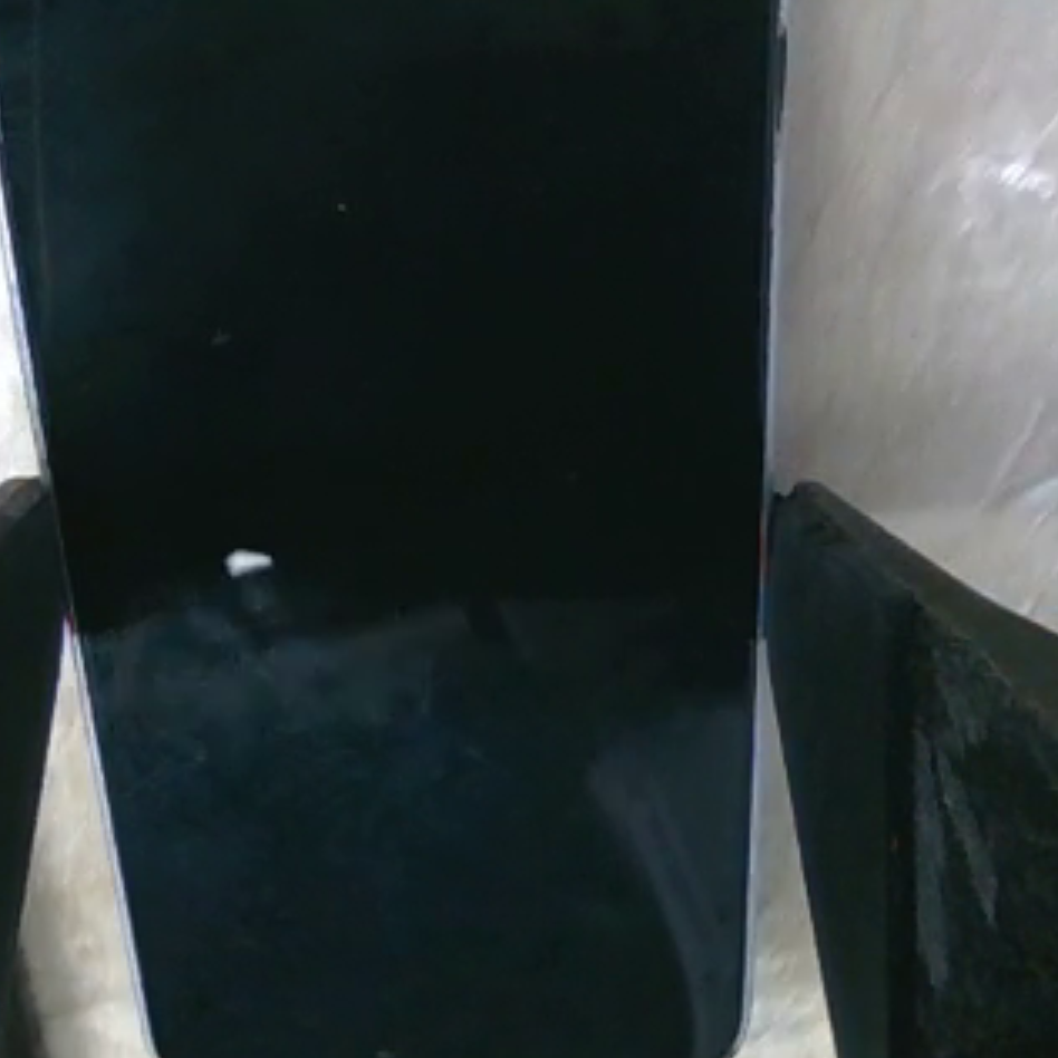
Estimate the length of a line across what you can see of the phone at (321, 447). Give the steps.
Actual size ≈ 6.9 cm
Endpoints: (43, 459), (766, 428)
Apparent size = √((766 - 43)² + (459 - 428)²) = 724 px
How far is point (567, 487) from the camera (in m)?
0.14
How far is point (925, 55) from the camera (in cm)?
13.2
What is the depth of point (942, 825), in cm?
9.6
